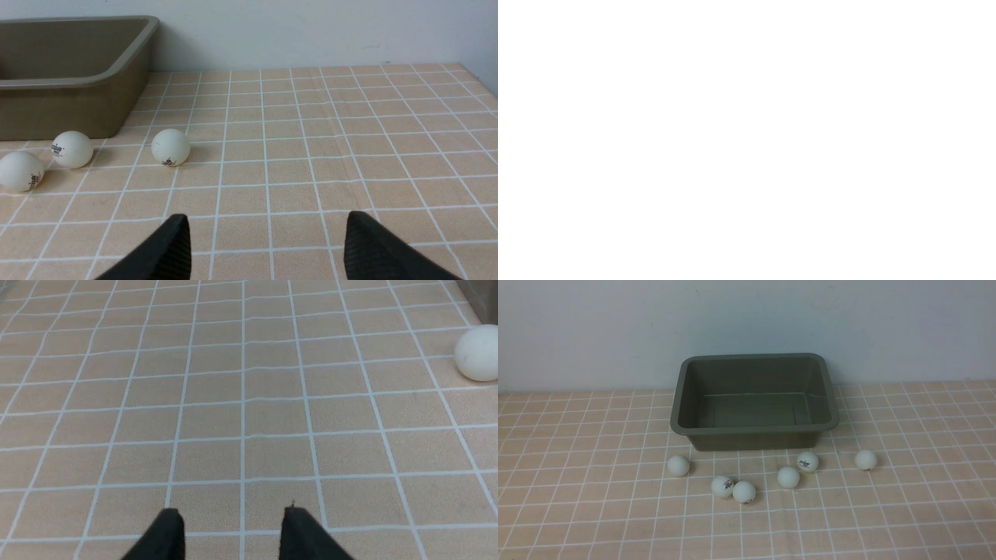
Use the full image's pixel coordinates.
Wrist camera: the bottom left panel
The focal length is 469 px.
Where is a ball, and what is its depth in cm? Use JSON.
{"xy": [484, 353], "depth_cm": 32.6}
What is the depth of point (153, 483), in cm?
30.9
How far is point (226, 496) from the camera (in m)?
0.295
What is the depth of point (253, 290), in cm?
48.4
